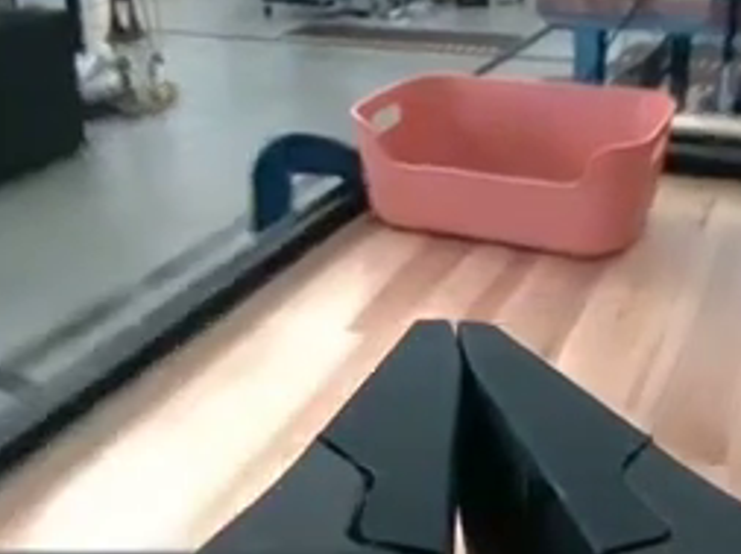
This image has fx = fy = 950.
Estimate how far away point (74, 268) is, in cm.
268.0
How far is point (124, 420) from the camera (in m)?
0.441
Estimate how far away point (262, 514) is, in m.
0.064
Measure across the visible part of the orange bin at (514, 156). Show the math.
Physical size ~ 19.1 cm
Edges: (361, 152), (656, 176)
Apparent size = sqrt((656 - 361)**2 + (176 - 152)**2) = 296 px
